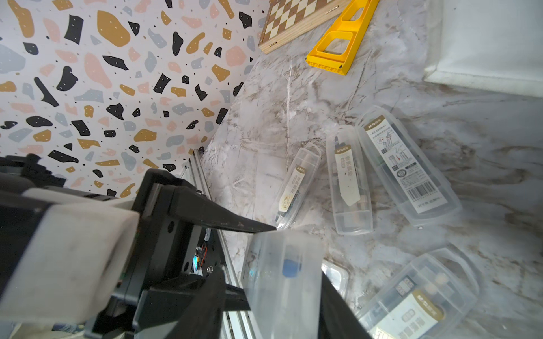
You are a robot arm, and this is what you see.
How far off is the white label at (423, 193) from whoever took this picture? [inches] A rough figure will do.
About 7in.

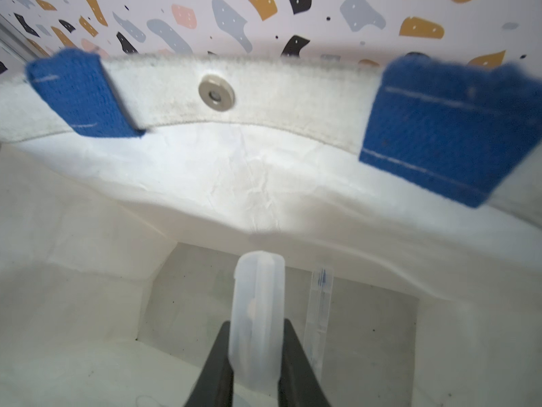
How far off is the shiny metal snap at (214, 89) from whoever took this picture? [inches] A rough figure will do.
About 4in.

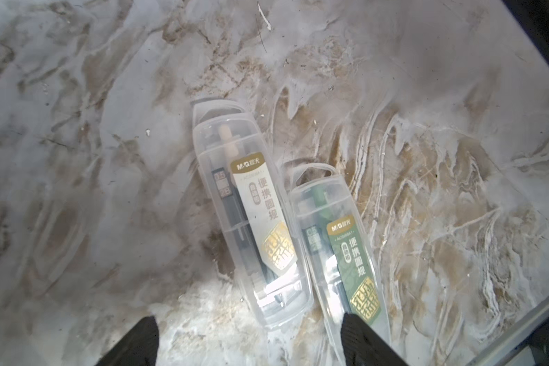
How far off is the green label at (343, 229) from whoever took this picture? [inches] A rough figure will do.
About 6in.

